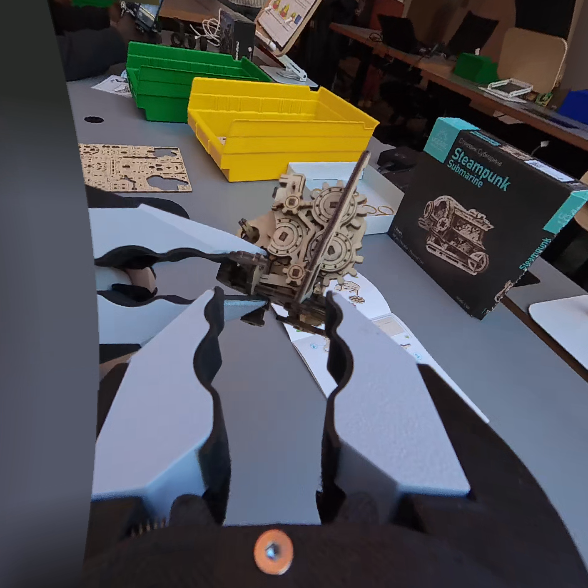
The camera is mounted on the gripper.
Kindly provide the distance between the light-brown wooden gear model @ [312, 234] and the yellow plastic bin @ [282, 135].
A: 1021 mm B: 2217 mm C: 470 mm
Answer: C
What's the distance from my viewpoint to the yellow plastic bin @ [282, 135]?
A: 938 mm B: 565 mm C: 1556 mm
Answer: B
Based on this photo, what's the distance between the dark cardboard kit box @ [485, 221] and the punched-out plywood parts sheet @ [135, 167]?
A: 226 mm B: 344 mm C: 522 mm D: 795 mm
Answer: C
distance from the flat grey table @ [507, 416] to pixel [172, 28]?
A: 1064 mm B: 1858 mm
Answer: B
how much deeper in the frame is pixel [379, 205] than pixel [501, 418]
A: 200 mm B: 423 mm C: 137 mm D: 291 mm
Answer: D
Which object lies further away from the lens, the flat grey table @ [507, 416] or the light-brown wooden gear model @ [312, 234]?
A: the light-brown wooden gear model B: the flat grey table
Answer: B
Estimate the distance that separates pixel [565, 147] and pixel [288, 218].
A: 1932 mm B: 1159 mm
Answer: A
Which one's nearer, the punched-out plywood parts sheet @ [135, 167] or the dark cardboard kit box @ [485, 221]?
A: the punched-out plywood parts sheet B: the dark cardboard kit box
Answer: B
